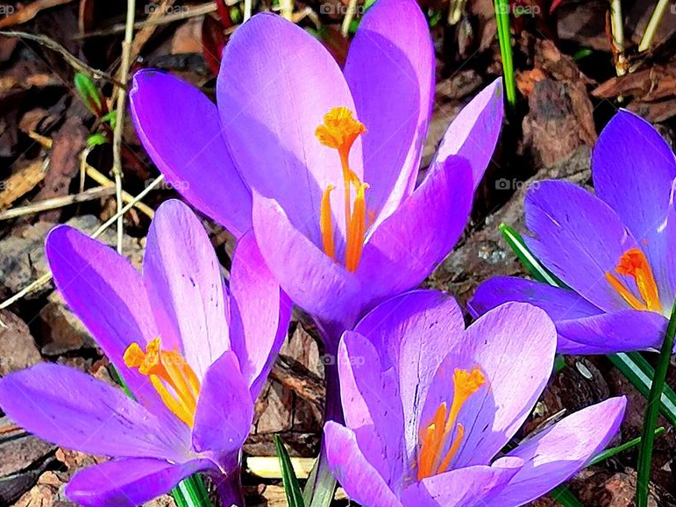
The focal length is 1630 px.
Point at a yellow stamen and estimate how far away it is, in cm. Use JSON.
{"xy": [353, 212], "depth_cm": 27.4}
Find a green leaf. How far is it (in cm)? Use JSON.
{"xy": [649, 439], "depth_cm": 27.7}
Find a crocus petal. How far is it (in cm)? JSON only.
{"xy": [404, 102], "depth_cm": 27.3}
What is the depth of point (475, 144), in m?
0.259
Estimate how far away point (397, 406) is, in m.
0.261
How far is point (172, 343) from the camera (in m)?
0.274
